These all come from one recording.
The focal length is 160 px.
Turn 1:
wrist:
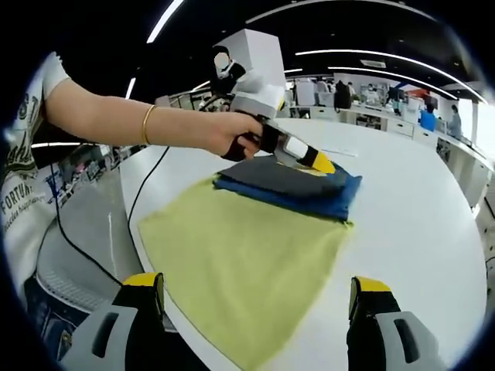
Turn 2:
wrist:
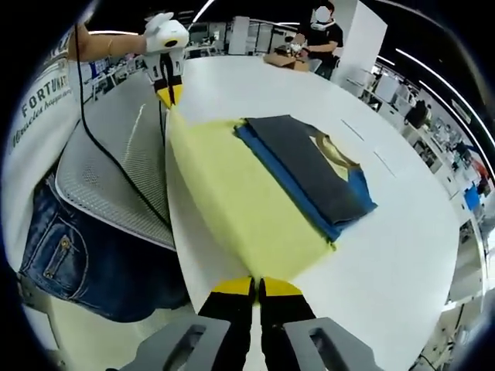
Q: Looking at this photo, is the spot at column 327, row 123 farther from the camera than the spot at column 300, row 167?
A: yep
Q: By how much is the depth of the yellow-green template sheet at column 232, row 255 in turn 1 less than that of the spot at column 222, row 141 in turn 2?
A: 9.4 cm
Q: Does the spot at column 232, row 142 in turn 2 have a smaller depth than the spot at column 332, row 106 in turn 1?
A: yep
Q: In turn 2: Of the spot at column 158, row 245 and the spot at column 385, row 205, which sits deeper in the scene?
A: the spot at column 385, row 205
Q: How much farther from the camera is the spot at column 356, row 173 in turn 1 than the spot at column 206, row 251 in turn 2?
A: 14.9 cm
